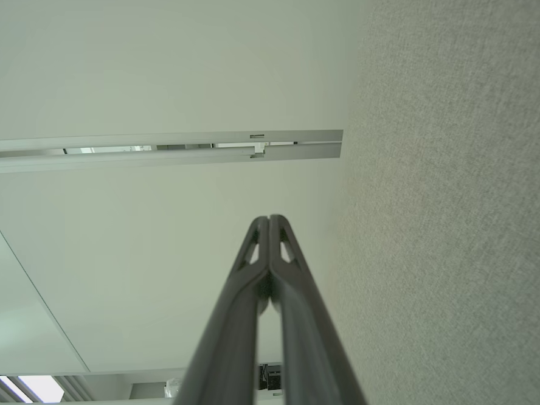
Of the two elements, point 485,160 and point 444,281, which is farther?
point 444,281

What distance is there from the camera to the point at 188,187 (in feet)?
2.646

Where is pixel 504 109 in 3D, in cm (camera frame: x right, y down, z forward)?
(12.1, -4.8, 15.5)

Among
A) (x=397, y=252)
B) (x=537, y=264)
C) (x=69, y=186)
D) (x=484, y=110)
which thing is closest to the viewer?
(x=537, y=264)

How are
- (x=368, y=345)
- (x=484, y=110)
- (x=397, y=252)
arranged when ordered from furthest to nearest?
(x=368, y=345), (x=397, y=252), (x=484, y=110)

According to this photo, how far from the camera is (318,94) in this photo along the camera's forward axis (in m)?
0.699

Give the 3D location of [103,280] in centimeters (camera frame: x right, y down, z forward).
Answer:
(-54.8, 25.8, 96.6)

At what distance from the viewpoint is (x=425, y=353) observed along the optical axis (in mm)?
232

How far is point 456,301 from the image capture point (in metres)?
0.197

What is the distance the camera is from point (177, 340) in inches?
46.03

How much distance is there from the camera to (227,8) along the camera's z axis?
59.0cm

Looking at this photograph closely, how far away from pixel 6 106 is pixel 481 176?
89.7cm

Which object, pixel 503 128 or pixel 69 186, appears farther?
pixel 69 186

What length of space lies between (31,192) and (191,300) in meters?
0.590

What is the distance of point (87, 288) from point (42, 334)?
349mm

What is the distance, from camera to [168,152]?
0.744m

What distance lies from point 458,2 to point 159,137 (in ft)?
2.185

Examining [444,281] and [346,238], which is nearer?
[444,281]

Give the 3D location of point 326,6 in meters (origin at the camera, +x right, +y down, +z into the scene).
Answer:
(0.115, -0.396, 0.601)

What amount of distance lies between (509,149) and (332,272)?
0.373m

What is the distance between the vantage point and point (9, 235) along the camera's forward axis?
2.743ft

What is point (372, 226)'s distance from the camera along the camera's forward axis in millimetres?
314

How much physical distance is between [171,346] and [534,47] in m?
1.339
